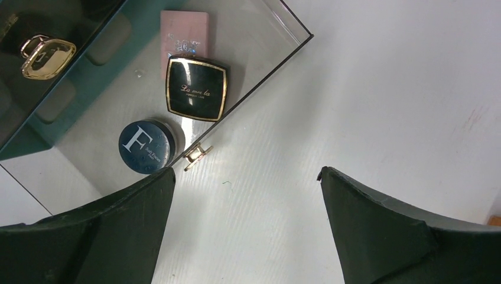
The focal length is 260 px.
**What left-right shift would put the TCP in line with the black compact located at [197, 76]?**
0.051 m left

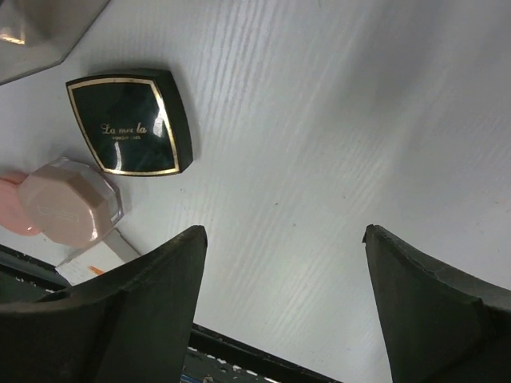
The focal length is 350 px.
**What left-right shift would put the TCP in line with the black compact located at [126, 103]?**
0.093 m left

